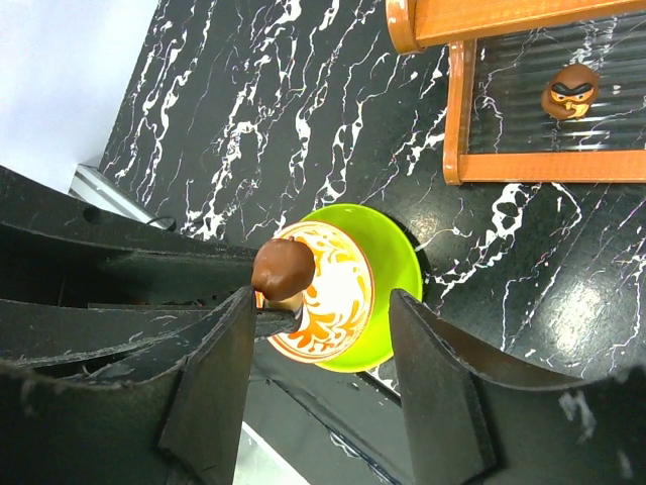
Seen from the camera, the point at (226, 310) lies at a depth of 12 centimetres.
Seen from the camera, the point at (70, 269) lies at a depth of 15 centimetres.
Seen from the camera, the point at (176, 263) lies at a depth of 15 centimetres.
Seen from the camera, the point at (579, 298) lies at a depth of 28 centimetres.
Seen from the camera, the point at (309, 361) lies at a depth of 32 centimetres.
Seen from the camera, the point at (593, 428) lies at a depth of 4 centimetres.
